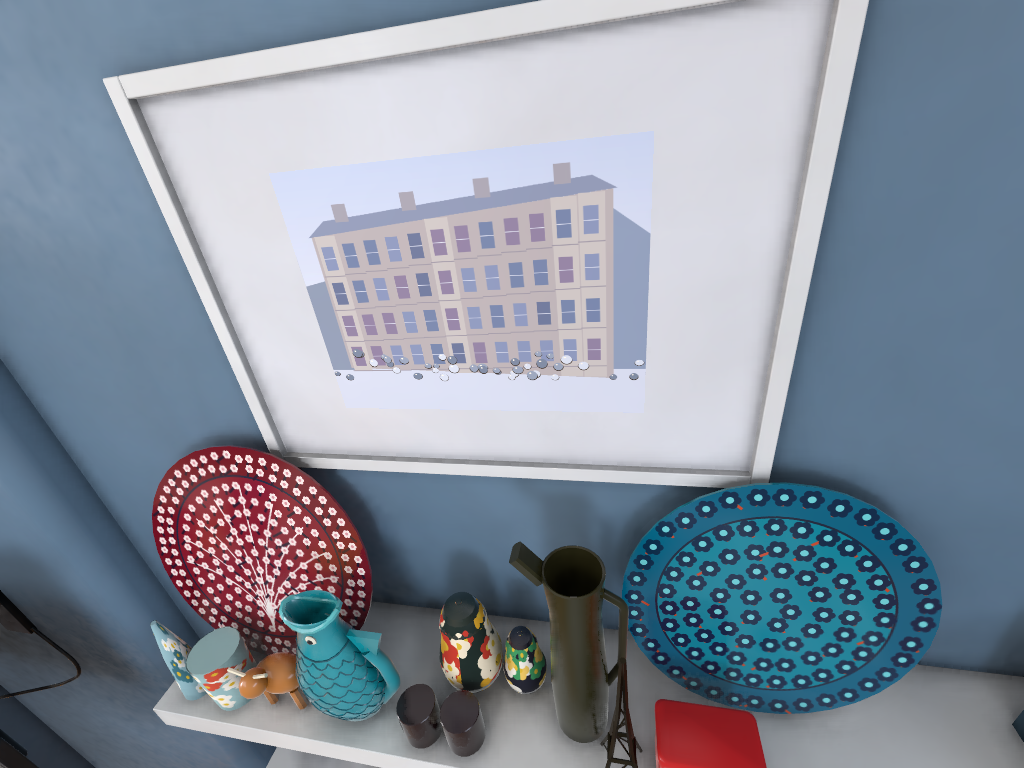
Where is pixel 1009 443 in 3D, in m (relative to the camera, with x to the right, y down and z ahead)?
(0.579, 0.069, 0.546)

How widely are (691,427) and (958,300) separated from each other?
294mm

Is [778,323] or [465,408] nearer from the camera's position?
[778,323]

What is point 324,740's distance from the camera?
74.7 cm

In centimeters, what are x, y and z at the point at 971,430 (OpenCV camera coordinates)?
(53.5, 5.4, 54.7)

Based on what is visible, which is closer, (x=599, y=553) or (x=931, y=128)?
(x=931, y=128)

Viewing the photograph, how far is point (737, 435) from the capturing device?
0.596 meters

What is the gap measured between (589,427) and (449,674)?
466 mm

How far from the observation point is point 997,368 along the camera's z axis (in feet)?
1.665

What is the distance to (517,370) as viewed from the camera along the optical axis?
2.002 feet

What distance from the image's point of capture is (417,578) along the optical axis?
2.943 feet

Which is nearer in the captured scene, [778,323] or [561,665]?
[778,323]

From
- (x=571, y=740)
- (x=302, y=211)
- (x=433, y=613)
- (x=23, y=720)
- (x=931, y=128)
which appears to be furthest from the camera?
(x=23, y=720)

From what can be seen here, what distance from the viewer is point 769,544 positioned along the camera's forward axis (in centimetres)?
61.8

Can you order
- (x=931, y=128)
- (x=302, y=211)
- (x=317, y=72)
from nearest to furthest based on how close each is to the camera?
(x=931, y=128)
(x=317, y=72)
(x=302, y=211)

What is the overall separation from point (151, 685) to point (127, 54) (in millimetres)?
1399

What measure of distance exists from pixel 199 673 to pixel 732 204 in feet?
3.279

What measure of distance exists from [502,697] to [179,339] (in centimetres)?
76.5

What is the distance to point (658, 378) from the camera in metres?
0.578

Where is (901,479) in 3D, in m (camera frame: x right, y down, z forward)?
(0.494, 0.121, 0.596)

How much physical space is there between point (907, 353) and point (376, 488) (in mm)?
750

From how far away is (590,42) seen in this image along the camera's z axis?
425 mm

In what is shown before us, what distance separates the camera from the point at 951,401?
53.5 centimetres
